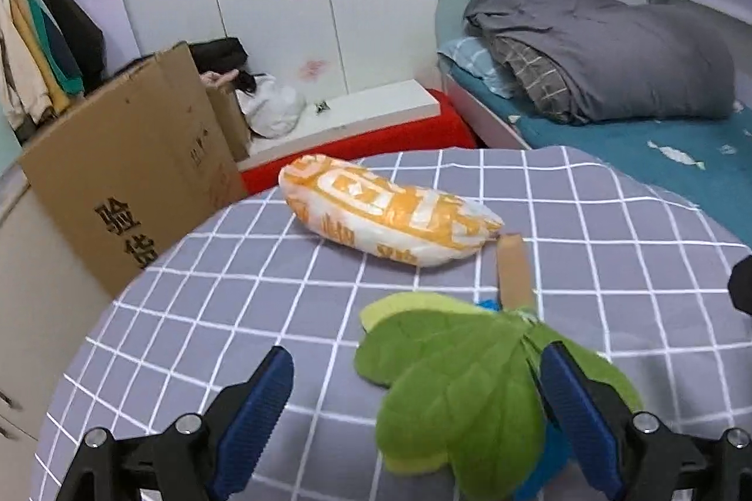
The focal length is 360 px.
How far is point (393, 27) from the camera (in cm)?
116.3
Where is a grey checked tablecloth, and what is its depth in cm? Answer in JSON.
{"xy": [237, 283], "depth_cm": 21.5}
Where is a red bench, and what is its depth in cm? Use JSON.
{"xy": [366, 137], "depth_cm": 108.8}
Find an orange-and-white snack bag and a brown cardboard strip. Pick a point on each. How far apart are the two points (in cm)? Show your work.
Orange-and-white snack bag: at (389, 213), depth ~ 18.5 cm
Brown cardboard strip: at (514, 272), depth ~ 18.8 cm
Difference in the image plane ~ 7.3 cm
Depth difference = 18.8 - 18.5 = 0.3 cm
Total distance = sqrt(difference in the image plane**2 + depth difference**2) = sqrt(7.3**2 + 0.3**2) = 7.3 cm
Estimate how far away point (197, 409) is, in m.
0.15
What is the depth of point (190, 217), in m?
0.71
